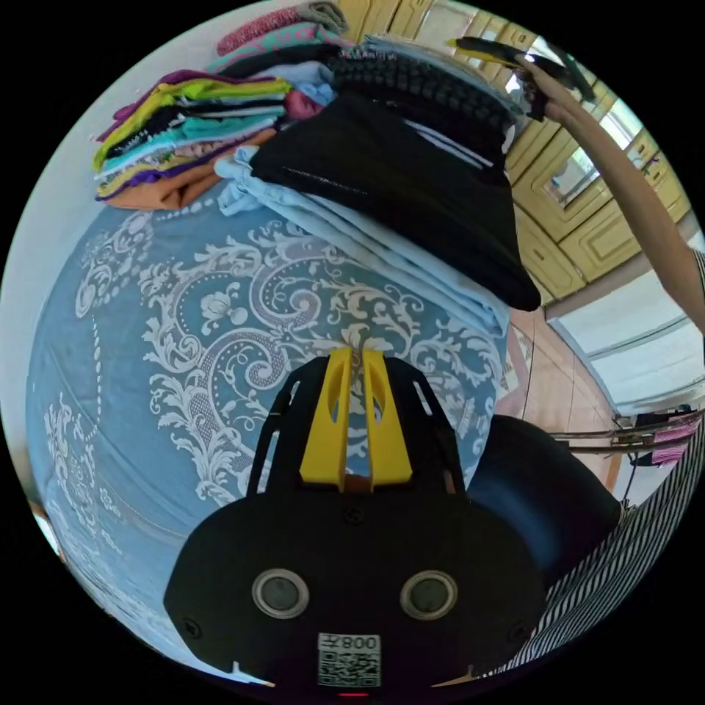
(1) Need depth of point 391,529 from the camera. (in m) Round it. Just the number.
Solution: 0.04
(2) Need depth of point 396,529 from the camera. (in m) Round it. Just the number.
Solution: 0.04
